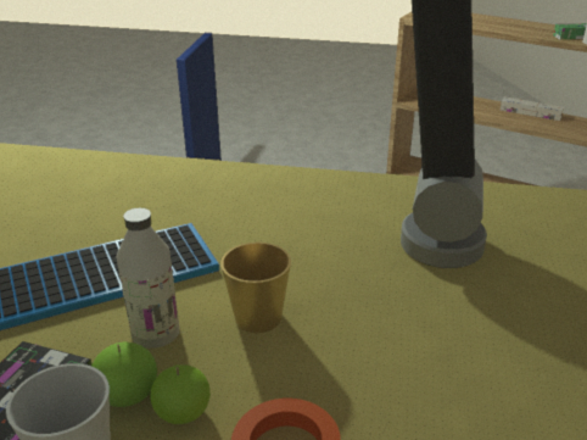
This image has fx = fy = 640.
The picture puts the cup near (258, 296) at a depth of 31 inches.
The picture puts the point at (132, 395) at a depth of 28 inches.
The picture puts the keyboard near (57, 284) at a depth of 35 inches.
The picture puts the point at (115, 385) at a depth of 27 inches.
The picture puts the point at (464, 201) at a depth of 35 inches.
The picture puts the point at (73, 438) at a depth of 23 inches.
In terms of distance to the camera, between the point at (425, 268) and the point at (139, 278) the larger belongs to the point at (425, 268).
